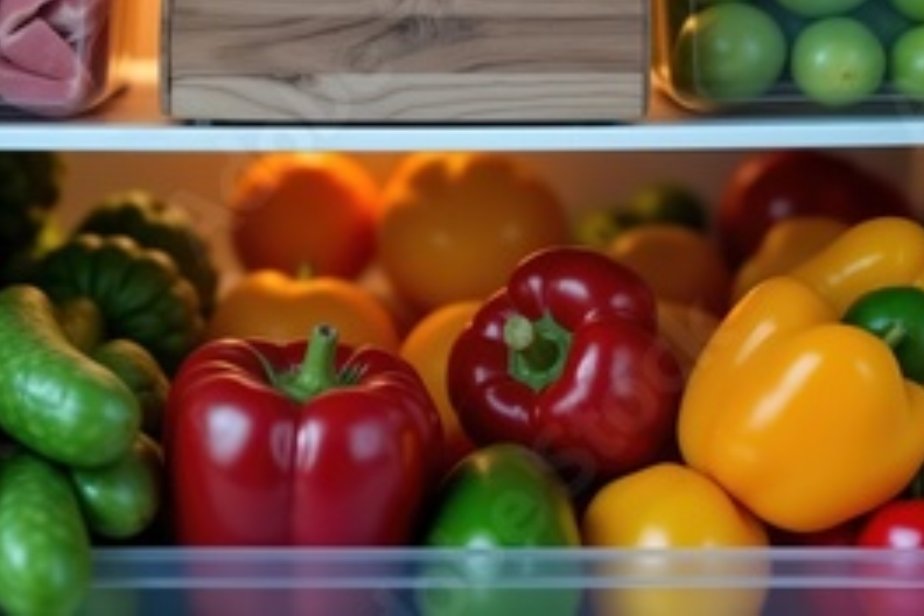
- farther one between pixel column 369, row 253 and the clear plastic container seen at column 554, row 582: Pixel column 369, row 253
- farther one between pixel column 61, row 68 and pixel column 372, row 250: Pixel column 372, row 250
- the red bell pepper seen at column 299, row 442 depth from viewpoint: 1150 millimetres
- lens-to-pixel column 463, row 40 distance: 1180 millimetres
- Euclidean distance the clear plastic container seen at column 554, row 582 to the red bell pepper seen at column 299, row 442: 94 millimetres
